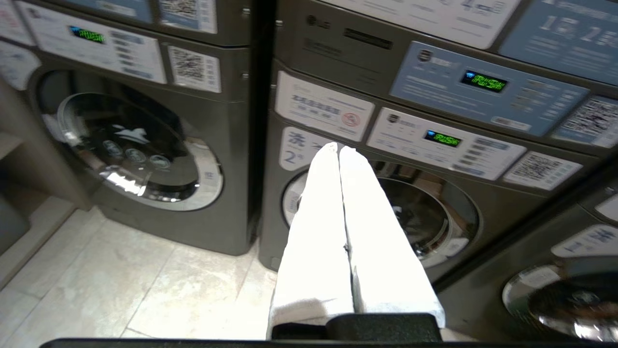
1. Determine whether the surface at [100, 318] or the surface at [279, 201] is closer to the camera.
The surface at [279, 201].
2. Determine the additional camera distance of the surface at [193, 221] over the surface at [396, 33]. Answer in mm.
Roughly 693 mm.
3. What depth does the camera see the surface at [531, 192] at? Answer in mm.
Roughly 688 mm.
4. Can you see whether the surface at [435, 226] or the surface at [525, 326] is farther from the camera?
The surface at [525, 326].
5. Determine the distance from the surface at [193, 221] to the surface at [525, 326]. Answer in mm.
Roughly 1268 mm.
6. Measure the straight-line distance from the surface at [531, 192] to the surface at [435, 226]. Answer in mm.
Roughly 250 mm.
